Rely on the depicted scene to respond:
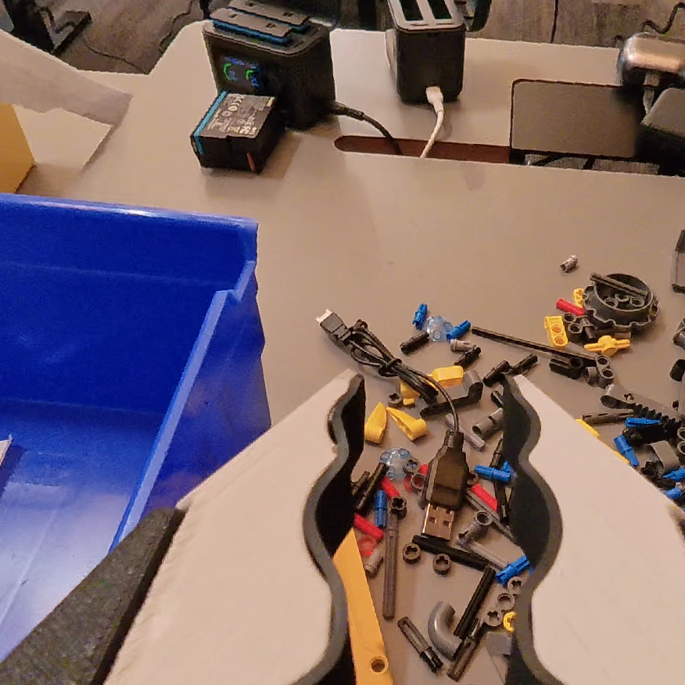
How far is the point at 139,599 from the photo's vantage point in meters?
0.080

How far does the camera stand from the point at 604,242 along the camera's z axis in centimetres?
36.9

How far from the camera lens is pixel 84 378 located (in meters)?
0.298

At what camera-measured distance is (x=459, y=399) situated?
288 mm

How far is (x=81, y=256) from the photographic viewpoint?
25.3cm

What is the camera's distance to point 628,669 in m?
0.062

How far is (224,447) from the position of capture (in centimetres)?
22.1
